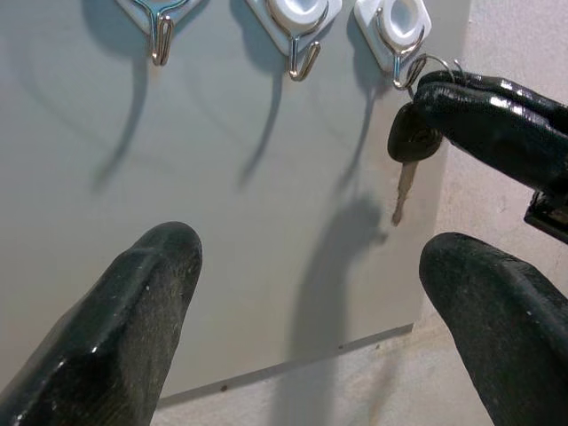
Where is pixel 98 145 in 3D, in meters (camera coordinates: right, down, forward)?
(-0.079, -0.027, 0.150)

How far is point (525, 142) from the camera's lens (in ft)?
0.49

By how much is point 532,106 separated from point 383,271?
13.6cm

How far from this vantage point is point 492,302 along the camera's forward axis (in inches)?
2.84

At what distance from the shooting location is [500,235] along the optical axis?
1.033 feet

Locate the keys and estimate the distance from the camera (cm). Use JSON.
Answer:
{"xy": [410, 151], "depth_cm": 20.6}

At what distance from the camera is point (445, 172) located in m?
0.26

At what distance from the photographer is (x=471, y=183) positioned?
27.7 cm

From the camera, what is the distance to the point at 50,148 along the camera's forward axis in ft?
0.47

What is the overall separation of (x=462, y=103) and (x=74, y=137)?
0.16m

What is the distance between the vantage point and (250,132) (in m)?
0.18

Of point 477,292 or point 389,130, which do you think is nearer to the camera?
point 477,292

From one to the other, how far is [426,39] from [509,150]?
4.00 inches

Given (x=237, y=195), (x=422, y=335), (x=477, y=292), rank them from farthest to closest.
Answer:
(x=422, y=335) → (x=237, y=195) → (x=477, y=292)

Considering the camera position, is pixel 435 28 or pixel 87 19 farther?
pixel 435 28

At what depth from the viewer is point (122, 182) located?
158mm

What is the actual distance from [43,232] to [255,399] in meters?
0.16

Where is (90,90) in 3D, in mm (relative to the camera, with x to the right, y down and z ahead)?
(-79, -49, 144)
